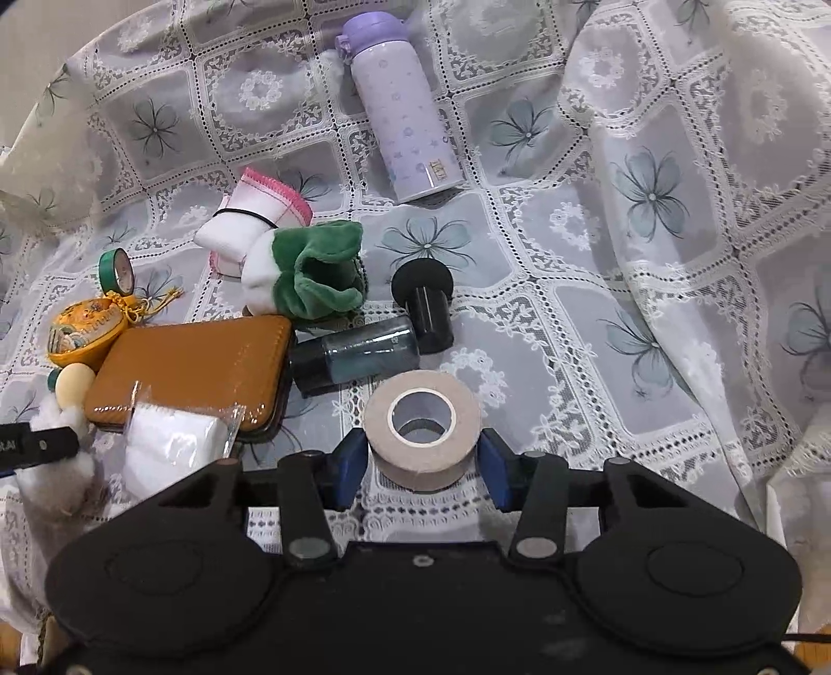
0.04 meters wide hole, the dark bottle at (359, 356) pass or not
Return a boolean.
true
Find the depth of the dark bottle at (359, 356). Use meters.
~0.203 meters
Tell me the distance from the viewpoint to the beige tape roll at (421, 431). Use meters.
~0.149 meters
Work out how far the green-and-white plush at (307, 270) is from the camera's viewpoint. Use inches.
~8.4 inches
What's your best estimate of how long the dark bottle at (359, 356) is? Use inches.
~2.8 inches
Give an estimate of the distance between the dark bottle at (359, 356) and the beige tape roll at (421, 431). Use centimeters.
~6.9 centimeters
